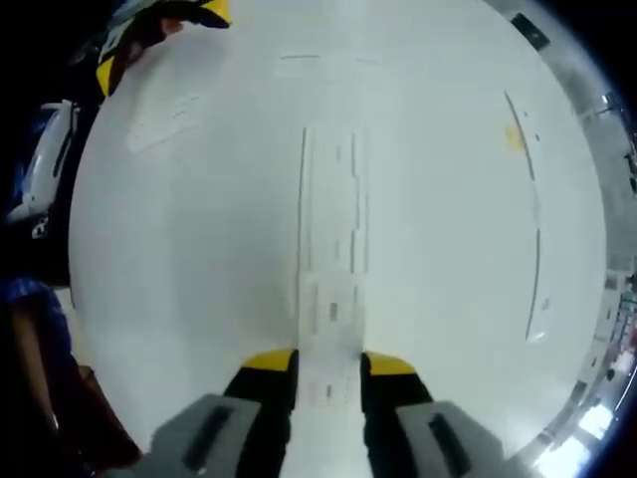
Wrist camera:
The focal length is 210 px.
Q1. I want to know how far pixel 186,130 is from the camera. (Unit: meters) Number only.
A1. 0.113

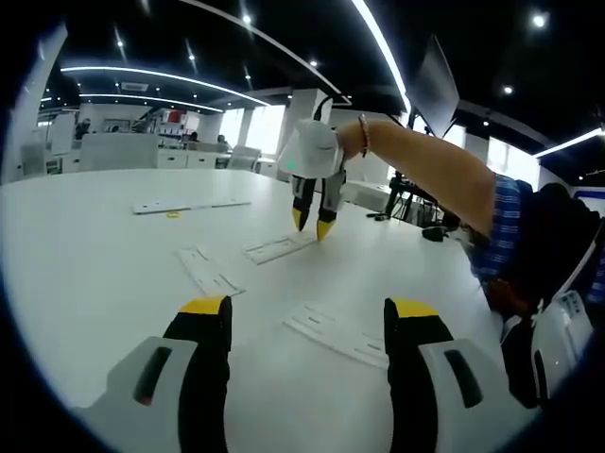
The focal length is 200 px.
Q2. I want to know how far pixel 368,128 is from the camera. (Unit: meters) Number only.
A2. 0.276

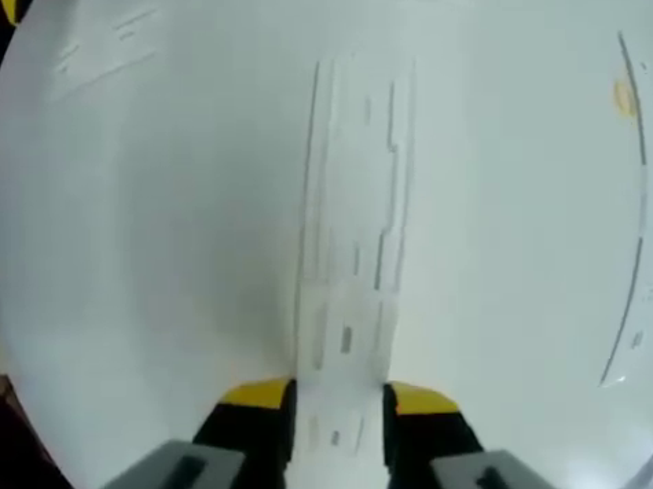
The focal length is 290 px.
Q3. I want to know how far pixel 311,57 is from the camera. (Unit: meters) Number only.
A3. 0.101

